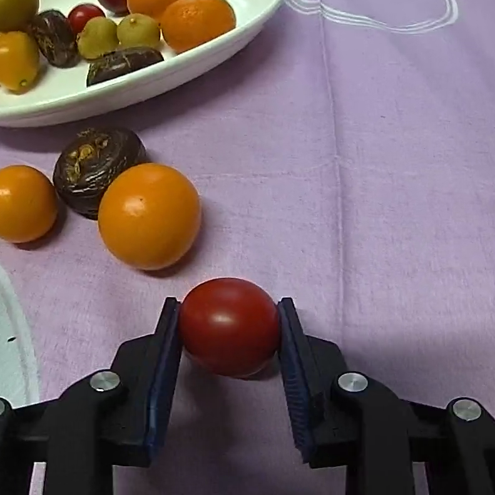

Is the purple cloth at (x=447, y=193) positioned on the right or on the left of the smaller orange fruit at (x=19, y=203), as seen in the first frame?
right
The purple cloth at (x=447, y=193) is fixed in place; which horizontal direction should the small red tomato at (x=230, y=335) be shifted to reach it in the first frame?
right
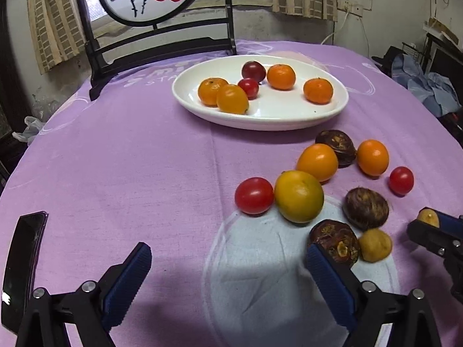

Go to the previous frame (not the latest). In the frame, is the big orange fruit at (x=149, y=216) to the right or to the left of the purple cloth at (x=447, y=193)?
left
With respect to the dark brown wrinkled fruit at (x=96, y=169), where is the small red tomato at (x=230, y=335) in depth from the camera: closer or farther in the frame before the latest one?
closer
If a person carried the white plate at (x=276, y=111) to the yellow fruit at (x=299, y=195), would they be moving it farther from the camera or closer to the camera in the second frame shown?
closer
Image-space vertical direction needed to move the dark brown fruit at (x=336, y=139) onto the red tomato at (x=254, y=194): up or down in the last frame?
down
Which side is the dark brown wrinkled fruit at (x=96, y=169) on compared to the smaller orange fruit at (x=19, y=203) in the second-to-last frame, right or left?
right
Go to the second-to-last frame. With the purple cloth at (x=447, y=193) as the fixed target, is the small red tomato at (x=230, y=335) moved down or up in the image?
up
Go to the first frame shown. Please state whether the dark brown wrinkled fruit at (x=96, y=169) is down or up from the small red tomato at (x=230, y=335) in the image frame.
up
